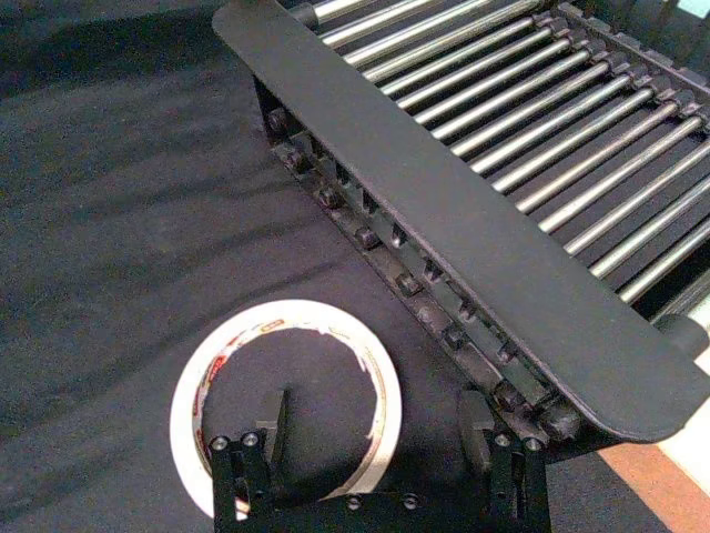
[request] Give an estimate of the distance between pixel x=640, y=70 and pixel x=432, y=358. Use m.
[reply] approx. 0.233 meters
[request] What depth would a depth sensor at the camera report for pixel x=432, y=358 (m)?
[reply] approx. 0.195 meters
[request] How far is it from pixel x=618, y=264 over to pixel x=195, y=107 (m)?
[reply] approx. 0.266 meters
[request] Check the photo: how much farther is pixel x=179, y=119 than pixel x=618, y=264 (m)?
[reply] approx. 0.076 meters
